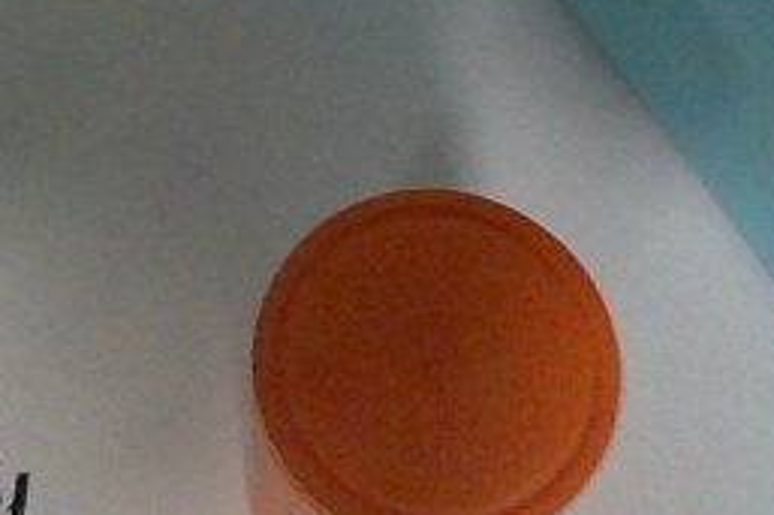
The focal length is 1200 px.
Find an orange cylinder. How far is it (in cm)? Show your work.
Pixel: (435, 359)
Edge pixels: (254, 397), (618, 397)
Span in pixels = 618 - 254 = 364 px
Actual span: about 4.4 cm
Depth = focal length * actual span / span in pixels = 1200 * 4.4 / 364 = 14.5 cm
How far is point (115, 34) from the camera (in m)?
0.26
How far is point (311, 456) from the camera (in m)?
0.14
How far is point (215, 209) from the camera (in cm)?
24.2
